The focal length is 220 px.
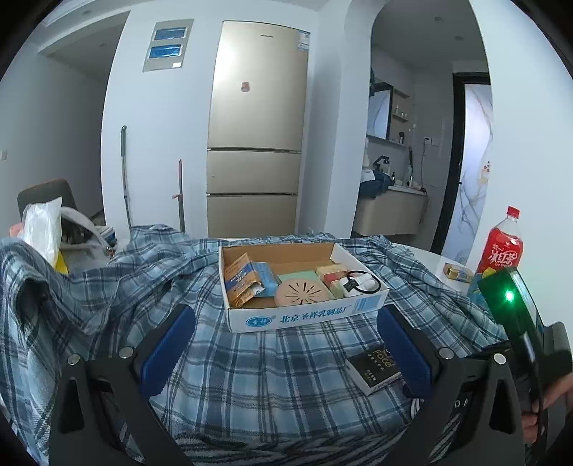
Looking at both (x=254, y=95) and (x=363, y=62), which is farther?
(x=363, y=62)

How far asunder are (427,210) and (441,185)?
0.301m

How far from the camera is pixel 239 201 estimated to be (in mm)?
1180

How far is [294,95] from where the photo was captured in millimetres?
1024

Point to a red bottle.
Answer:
(501, 247)

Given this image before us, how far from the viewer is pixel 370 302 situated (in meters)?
0.302

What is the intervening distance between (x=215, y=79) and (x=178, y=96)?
0.579m

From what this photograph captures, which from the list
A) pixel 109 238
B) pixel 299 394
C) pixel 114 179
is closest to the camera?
pixel 299 394

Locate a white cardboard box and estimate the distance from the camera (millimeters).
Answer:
(304, 315), 268 millimeters

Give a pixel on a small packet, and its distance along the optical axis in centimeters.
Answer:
(457,272), 41.6 centimeters

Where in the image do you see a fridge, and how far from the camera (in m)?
(258, 125), 1.047 m

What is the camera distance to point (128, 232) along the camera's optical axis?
1.456 metres

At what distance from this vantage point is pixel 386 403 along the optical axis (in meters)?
0.164

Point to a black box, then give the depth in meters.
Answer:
(374,366), 0.193 meters

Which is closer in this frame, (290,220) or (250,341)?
(250,341)

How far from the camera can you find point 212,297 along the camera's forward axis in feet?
1.023

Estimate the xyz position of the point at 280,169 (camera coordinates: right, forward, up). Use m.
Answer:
(-0.033, 1.182, 0.401)

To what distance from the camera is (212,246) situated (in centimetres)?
46.9

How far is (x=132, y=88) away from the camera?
3.404 ft

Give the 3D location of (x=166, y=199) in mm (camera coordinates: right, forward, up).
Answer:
(-917, 1483, 324)

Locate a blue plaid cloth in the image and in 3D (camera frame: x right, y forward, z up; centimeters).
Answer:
(251,362), at (-3.9, 21.4, -13.3)

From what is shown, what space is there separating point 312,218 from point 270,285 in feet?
4.582

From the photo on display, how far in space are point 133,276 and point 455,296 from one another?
53.5cm
